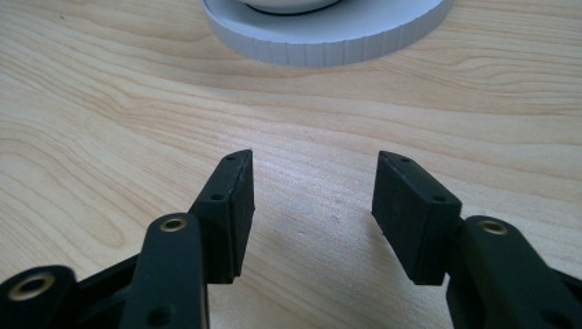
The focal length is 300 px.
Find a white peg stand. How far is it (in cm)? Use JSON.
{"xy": [358, 30], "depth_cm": 15.3}
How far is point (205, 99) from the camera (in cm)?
16.2
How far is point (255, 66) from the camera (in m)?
0.170
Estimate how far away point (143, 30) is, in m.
0.207
